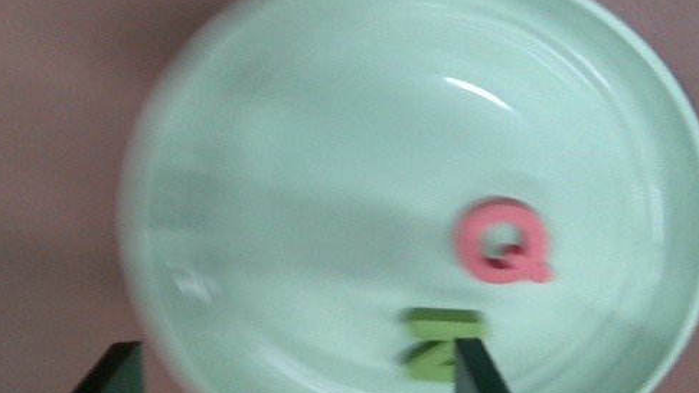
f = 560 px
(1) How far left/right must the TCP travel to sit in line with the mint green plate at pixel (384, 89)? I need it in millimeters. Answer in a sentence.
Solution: I need to move sideways to line up with the mint green plate at pixel (384, 89), and the move is 28 mm to the right.
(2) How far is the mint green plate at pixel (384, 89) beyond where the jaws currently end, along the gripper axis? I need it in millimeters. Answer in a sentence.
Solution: Counting only the direction the gripper points, the mint green plate at pixel (384, 89) is ahead of the jaw tips by 41 mm.
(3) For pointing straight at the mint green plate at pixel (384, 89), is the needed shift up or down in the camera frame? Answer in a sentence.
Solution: For pointing at the mint green plate at pixel (384, 89), the required shift in the wrist image is up.
